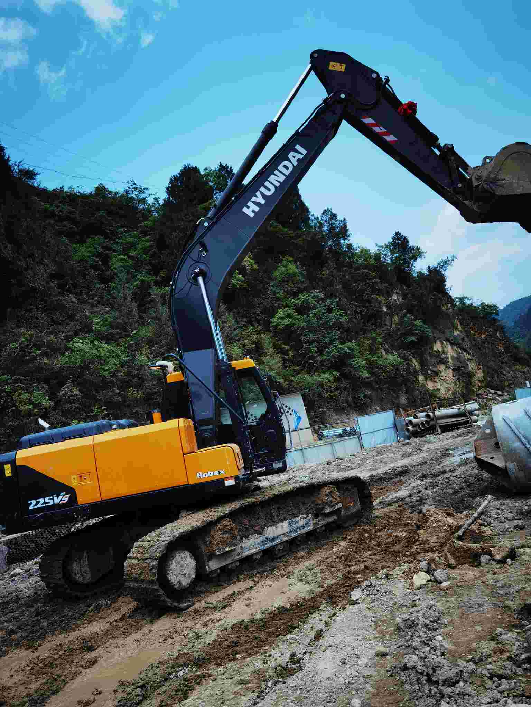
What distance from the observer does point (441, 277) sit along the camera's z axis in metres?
39.2

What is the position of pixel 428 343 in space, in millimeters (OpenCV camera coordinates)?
(10725, -670, 33844)

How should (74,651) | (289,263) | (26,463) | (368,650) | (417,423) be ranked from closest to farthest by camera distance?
1. (368,650)
2. (74,651)
3. (26,463)
4. (417,423)
5. (289,263)

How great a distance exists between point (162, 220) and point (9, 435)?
16.7 metres

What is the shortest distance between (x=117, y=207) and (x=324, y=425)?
19892 mm

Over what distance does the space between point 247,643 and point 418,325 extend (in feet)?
102

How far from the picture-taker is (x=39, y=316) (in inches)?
844

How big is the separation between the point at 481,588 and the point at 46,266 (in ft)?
76.4

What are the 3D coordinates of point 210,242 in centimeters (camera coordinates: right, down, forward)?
(-73, -146, 681)

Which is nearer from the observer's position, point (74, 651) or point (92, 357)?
point (74, 651)

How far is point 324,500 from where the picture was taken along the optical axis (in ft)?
22.5

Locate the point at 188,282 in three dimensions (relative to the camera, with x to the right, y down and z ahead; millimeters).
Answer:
(-997, -912, 6652)

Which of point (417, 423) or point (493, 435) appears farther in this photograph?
point (417, 423)

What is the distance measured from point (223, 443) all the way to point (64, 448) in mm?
1932

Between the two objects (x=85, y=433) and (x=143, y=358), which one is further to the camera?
(x=143, y=358)

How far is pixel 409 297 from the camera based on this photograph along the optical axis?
35.6m

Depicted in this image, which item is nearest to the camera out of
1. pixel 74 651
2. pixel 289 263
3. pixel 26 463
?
pixel 74 651

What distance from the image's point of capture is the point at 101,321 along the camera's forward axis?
22.8 metres

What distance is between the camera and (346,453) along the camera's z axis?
18594 millimetres

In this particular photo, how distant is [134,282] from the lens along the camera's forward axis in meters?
26.1

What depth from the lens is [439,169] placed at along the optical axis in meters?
7.06

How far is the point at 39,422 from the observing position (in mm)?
6500

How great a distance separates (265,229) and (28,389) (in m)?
13.7
